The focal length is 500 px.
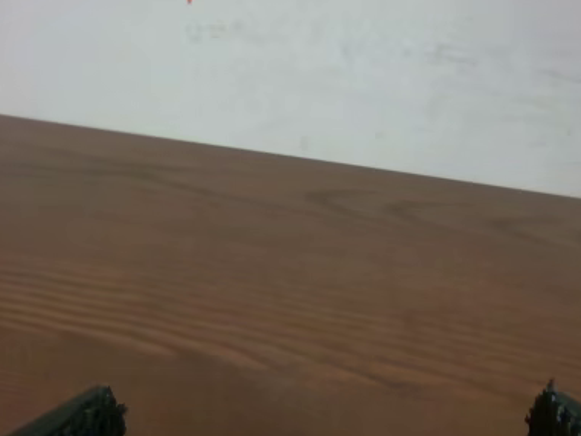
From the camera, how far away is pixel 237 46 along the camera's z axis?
56.9 cm

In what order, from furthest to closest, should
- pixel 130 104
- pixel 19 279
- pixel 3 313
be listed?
pixel 130 104 → pixel 19 279 → pixel 3 313

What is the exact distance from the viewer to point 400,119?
22.81 inches

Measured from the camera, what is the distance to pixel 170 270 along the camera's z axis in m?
0.399

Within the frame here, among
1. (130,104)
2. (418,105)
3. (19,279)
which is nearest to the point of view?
(19,279)

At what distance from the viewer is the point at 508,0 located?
0.505 metres

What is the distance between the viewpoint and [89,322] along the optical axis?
1.126ft

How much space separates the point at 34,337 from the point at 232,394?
0.446ft

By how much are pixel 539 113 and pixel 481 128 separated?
66mm

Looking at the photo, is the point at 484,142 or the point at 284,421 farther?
the point at 484,142

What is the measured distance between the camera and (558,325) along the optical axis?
0.374 m

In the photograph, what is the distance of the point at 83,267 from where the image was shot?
39.5 cm

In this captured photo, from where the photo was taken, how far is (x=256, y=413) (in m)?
0.286

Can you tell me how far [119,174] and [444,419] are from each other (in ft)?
1.331

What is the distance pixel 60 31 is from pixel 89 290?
36.2cm

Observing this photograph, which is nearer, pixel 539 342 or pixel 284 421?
pixel 284 421

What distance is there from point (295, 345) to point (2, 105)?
0.524 meters

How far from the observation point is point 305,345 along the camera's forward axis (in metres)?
0.337

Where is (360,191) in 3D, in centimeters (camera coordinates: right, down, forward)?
(7.9, -3.0, 55.2)

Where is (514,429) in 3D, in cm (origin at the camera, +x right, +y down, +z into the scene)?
(13.7, 12.9, 28.6)

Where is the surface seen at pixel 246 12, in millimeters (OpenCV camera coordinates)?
(-47, -222, 552)

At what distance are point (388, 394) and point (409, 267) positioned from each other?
148mm

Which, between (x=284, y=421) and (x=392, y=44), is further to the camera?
(x=392, y=44)
